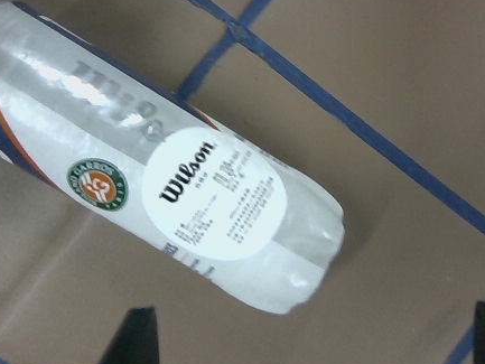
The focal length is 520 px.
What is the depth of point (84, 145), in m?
0.24
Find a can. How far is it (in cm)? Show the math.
Pixel: (10, 78)
Opposite edges: (100, 214), (170, 94)
Size in the image = √((170 − 100)² + (214 − 94)²) = 139 px
Real size ≈ 6.9 cm
Depth = focal length × real size / size in the image = 520 × 6.9 / 139 = 25.8 cm
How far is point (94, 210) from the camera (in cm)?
25.7
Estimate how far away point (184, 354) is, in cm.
31.6
